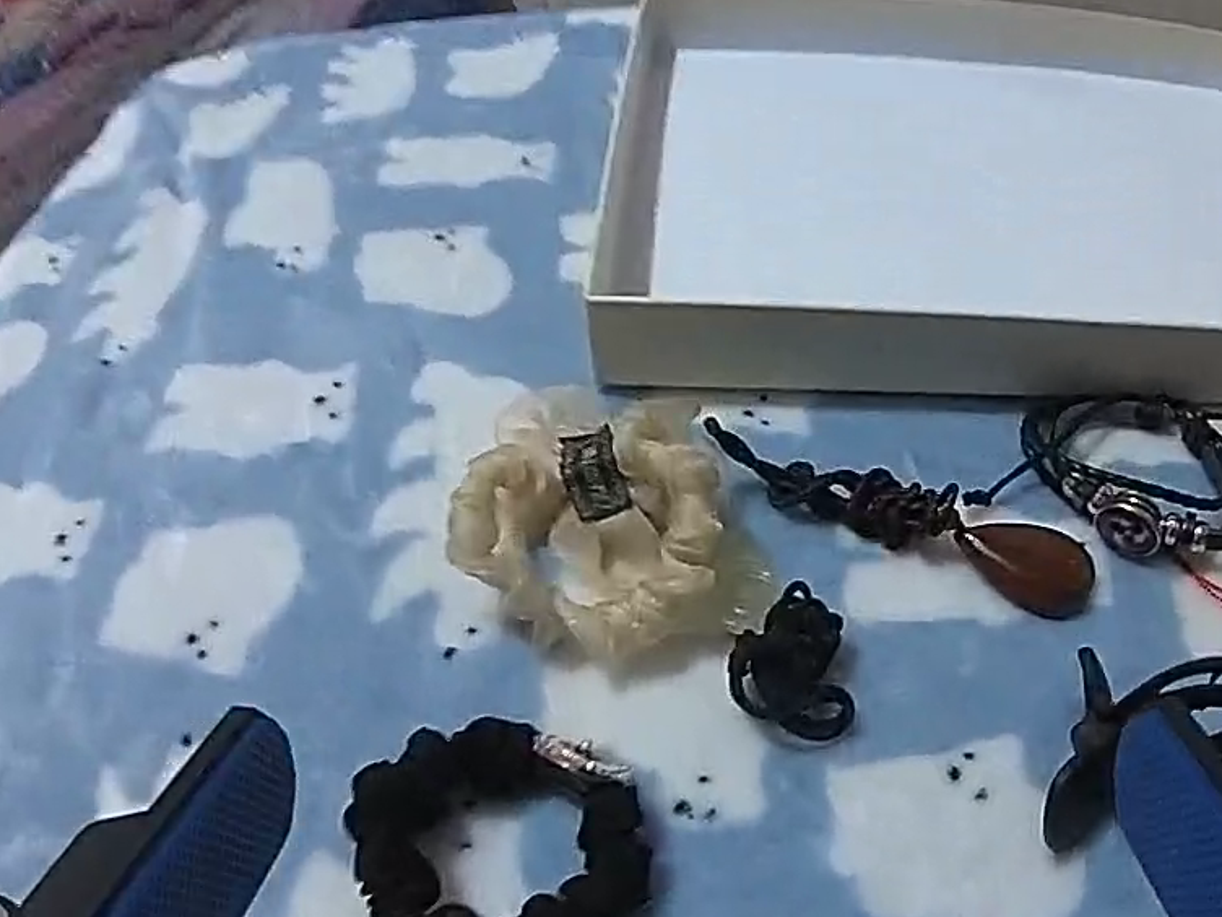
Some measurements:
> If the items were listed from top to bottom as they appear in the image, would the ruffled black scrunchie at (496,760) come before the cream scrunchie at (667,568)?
no
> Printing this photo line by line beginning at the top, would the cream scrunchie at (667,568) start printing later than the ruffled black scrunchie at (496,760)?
no
